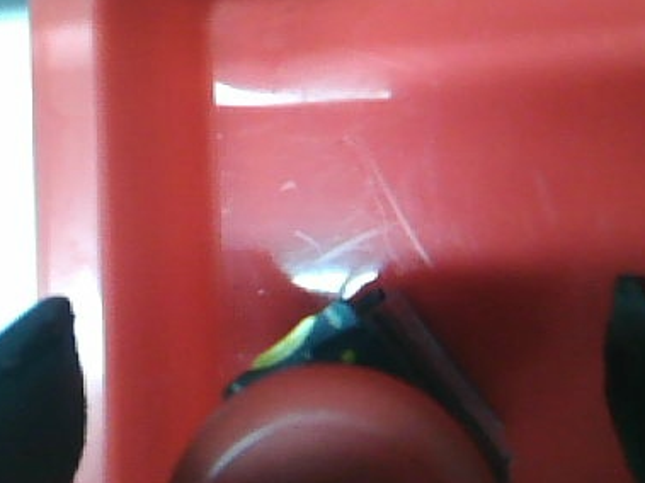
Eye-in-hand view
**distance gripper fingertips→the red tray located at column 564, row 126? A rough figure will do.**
The red tray located at column 564, row 126 is 6 centimeters away.

